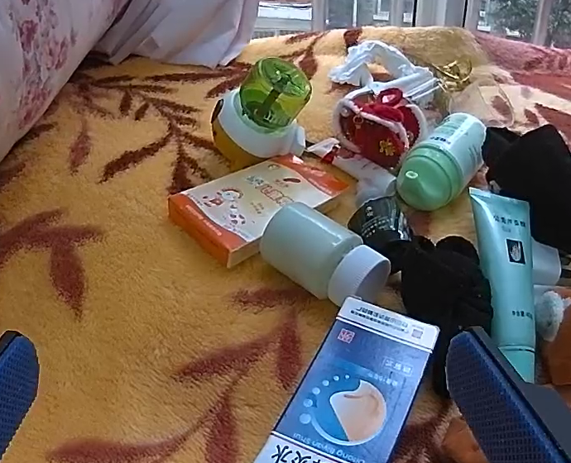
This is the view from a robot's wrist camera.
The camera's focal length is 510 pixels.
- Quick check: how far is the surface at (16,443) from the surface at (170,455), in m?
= 0.078
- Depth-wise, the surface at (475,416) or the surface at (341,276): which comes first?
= surface at (475,416)
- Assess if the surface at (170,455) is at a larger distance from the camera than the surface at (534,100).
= no
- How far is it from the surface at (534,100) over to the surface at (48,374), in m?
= 0.492
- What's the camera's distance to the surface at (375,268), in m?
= 0.269
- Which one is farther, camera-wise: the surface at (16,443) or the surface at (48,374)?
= surface at (48,374)
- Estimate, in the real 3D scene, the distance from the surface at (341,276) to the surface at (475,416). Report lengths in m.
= 0.168
